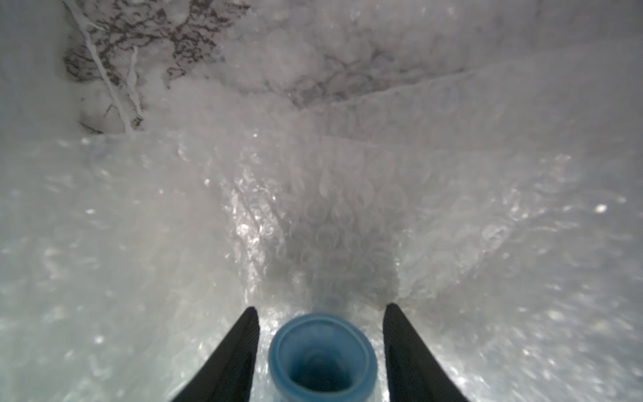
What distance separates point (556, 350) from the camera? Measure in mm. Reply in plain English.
The depth of point (556, 350) is 91 mm.

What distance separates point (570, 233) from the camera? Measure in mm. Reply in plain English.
The depth of point (570, 233) is 82 mm.

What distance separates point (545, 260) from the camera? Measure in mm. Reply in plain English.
The depth of point (545, 260) is 85 mm.

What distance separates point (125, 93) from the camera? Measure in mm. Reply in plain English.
The depth of point (125, 93) is 108 mm.

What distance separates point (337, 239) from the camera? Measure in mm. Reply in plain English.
The depth of point (337, 239) is 102 mm.

